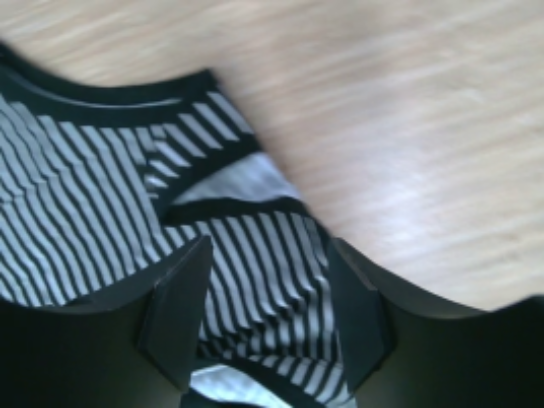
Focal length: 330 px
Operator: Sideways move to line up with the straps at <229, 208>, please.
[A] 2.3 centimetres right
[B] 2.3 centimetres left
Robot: [B]
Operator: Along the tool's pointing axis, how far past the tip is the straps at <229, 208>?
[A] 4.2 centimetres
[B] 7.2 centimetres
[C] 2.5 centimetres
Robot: [A]
